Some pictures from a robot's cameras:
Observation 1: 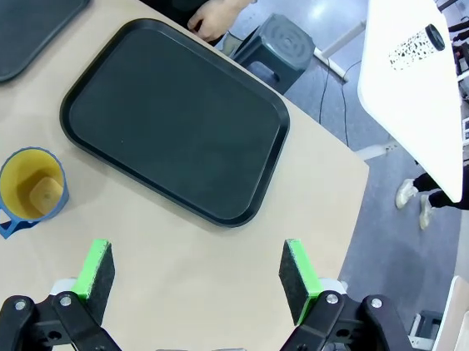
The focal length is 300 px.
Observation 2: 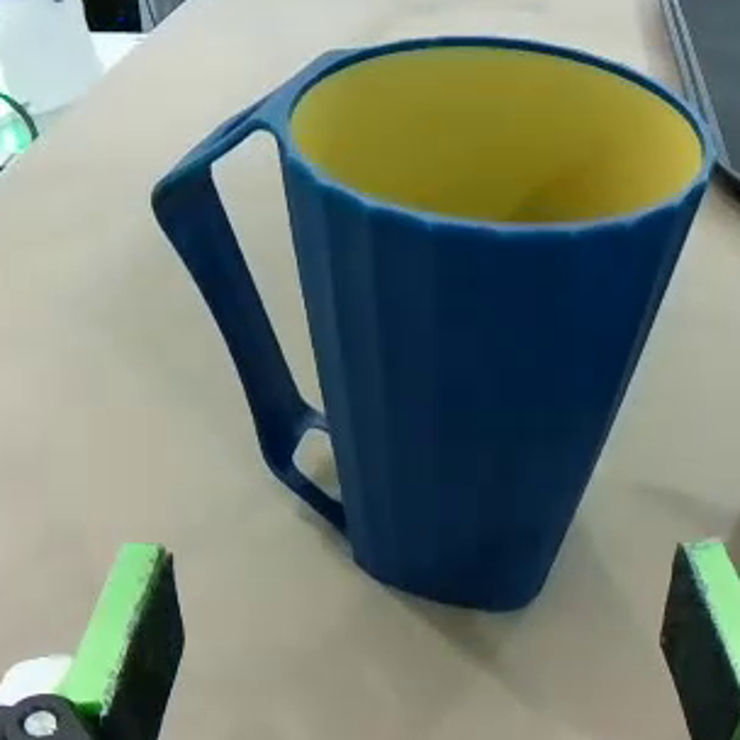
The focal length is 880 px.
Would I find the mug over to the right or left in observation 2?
Right
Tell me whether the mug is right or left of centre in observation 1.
Left
